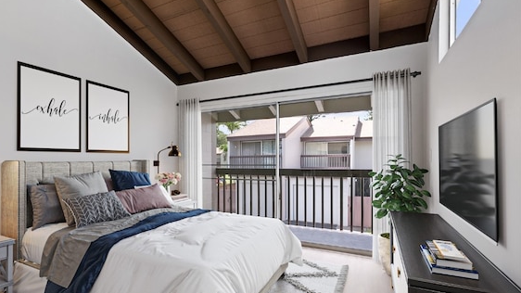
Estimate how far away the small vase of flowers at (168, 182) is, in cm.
425.4
